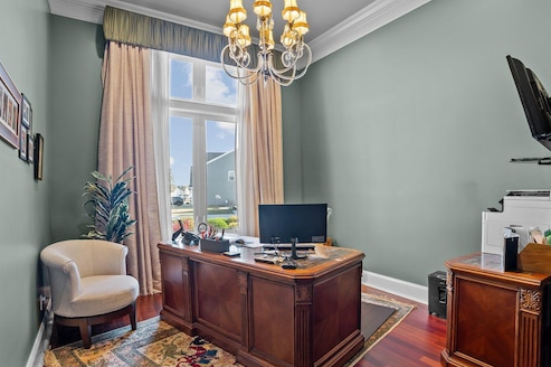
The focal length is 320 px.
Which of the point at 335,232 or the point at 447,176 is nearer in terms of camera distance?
the point at 447,176

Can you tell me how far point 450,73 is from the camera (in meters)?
3.43

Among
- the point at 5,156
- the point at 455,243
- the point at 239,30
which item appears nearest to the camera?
the point at 5,156

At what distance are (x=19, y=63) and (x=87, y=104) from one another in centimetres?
173

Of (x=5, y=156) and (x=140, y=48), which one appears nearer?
(x=5, y=156)

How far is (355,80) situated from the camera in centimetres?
445

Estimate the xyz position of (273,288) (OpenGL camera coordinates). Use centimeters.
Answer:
(-2, -71, -216)

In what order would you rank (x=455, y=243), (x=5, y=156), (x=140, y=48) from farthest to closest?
(x=140, y=48) → (x=455, y=243) → (x=5, y=156)

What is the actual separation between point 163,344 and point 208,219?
7.20 ft

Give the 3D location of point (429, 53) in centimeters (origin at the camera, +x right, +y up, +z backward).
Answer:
(167, 141, -362)

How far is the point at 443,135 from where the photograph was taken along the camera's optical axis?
3485 mm

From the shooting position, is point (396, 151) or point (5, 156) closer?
point (5, 156)

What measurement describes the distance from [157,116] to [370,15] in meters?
2.99

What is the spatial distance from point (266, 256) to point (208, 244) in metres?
0.57

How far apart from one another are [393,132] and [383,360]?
257 cm

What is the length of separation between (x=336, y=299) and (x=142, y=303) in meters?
2.42

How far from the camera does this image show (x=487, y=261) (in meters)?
2.34

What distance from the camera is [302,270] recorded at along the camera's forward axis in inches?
82.8

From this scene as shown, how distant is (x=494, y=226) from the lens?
2.68 meters

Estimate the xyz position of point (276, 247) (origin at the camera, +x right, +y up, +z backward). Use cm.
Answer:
(0, -54, -266)

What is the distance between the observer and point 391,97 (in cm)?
400

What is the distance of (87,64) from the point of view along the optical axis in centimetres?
380

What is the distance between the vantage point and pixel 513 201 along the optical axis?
8.43ft
